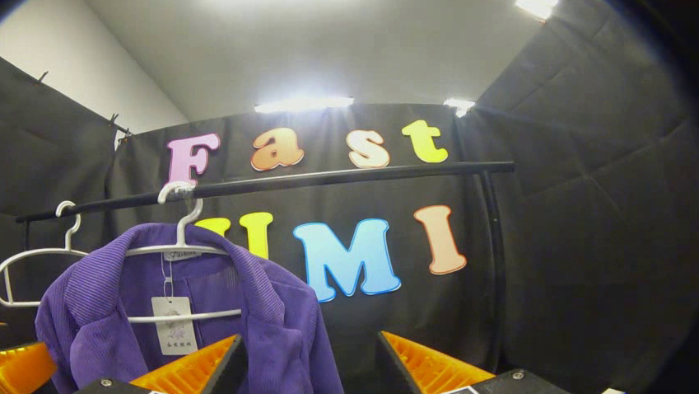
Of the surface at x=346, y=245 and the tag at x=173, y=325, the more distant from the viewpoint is the surface at x=346, y=245.
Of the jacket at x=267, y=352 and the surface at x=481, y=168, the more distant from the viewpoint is the surface at x=481, y=168.
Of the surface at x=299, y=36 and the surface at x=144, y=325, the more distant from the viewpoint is the surface at x=299, y=36.
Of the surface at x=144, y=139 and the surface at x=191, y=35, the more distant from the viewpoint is the surface at x=191, y=35.
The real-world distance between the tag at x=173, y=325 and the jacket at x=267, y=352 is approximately 125 mm.
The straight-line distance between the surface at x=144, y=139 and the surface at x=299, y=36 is 1537 mm.
